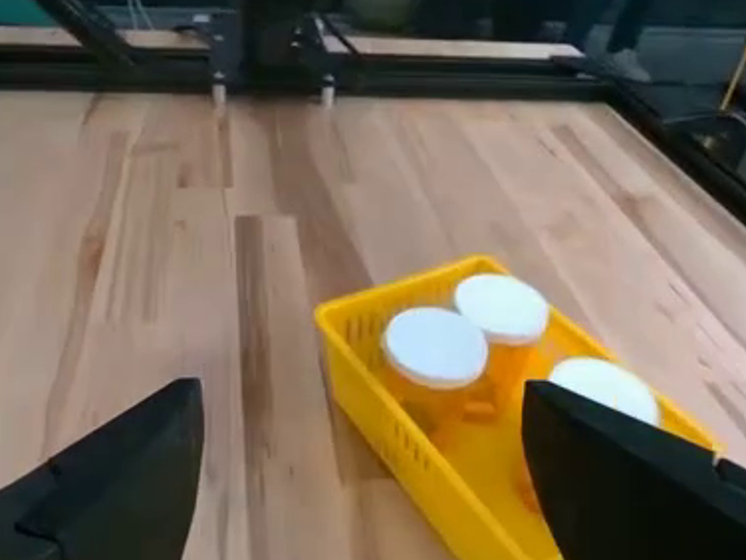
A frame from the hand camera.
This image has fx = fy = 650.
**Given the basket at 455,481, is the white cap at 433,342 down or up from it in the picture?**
up

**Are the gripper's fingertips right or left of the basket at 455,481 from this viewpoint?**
left

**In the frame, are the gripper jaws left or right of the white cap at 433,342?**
left

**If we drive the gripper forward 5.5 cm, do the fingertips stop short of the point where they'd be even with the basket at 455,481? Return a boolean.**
true

